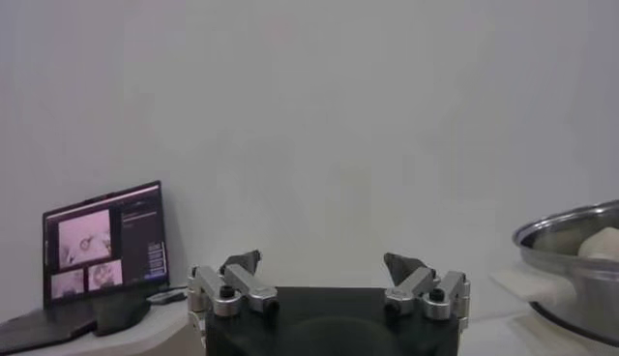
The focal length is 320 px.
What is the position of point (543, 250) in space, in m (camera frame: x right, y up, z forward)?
(0.301, -0.092, 0.409)

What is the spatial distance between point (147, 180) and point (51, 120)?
36.2cm

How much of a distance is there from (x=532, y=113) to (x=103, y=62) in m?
1.051

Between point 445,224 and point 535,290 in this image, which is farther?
point 445,224

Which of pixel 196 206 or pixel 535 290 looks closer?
pixel 535 290

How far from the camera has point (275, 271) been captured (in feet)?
2.389

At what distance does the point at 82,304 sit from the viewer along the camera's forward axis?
706 millimetres

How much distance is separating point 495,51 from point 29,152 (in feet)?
4.013

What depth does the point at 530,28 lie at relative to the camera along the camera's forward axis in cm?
63.9

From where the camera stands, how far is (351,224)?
2.291 ft

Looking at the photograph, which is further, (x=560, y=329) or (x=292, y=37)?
(x=292, y=37)

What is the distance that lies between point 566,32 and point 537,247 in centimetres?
48.4

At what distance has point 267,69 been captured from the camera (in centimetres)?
76.1

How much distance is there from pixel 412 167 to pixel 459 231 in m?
0.162

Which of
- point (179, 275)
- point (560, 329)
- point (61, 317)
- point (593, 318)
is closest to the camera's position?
point (593, 318)

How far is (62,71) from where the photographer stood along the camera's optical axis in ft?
2.913

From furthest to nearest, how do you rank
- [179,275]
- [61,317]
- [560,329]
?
[179,275]
[61,317]
[560,329]

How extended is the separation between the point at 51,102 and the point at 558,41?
125.6cm

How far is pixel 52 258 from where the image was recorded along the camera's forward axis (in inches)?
31.91

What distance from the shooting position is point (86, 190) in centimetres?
84.9

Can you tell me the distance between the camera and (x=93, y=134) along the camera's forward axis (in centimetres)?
85.6

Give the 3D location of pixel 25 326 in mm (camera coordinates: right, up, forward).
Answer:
(-572, -294, 633)

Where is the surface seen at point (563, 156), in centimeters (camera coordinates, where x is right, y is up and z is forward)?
(49.0, 4.5, 61.2)
